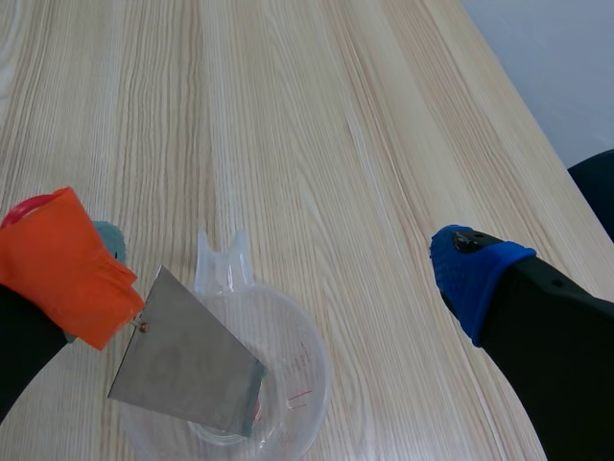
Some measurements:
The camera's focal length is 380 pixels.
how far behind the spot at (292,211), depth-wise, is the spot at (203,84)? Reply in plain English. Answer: The depth of the spot at (203,84) exceeds that of the spot at (292,211) by 5.2 cm.
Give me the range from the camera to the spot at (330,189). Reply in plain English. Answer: Judging by eye, the spot at (330,189) is 34.2 cm from the camera.
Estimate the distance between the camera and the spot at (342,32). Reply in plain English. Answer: Seen from the camera, the spot at (342,32) lies at a depth of 46.8 cm.
